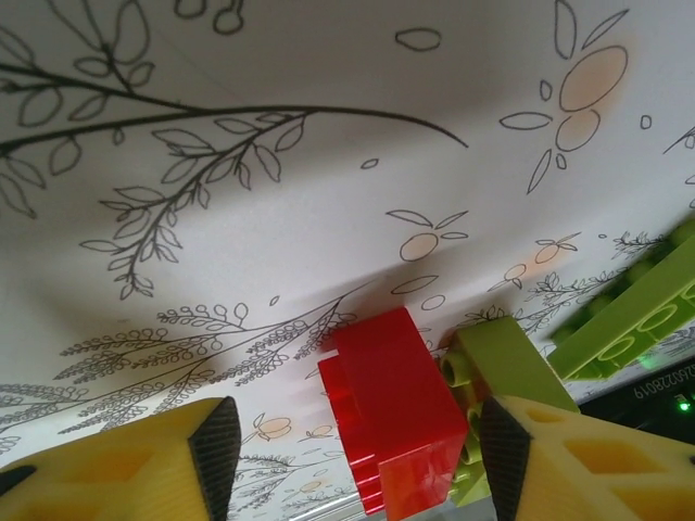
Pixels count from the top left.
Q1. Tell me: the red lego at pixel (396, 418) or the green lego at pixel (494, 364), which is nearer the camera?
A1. the red lego

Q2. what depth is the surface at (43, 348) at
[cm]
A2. 7.4 centimeters

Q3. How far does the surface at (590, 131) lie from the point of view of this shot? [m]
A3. 0.081 meters

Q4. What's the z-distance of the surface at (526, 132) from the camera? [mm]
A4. 76 millimeters

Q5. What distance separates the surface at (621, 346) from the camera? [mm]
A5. 143 millimeters

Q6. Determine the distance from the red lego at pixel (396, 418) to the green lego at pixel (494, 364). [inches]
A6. 1.7 inches

